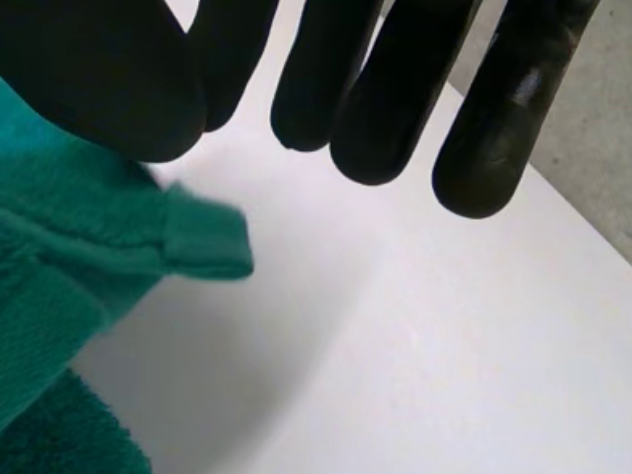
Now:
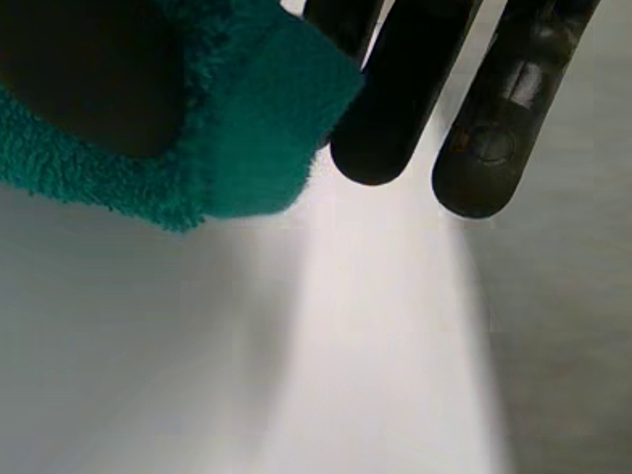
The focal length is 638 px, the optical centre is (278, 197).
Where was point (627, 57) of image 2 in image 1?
out of view
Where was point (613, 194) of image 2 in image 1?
out of view
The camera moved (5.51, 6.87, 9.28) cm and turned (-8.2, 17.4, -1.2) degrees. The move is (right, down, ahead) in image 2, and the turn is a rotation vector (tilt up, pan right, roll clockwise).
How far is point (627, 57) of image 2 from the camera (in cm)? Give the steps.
Match in image 1: out of view, so can't triangulate
Depth by eye ≈ 50.9 cm
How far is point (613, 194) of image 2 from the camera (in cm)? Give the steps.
Match in image 1: out of view, so can't triangulate
Depth by eye ≈ 56.4 cm
